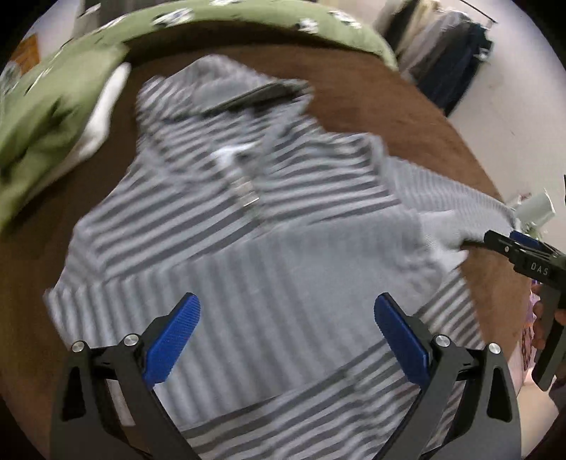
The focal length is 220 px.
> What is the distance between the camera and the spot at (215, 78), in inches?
10.8 in.
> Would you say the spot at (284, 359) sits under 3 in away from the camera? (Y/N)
N
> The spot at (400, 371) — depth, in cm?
I'd estimate 16.1 cm.
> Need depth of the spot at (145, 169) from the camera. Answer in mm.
Looks like 198 mm.
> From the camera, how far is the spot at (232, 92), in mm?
About 262 mm from the camera.
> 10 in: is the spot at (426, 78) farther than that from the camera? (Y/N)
Y
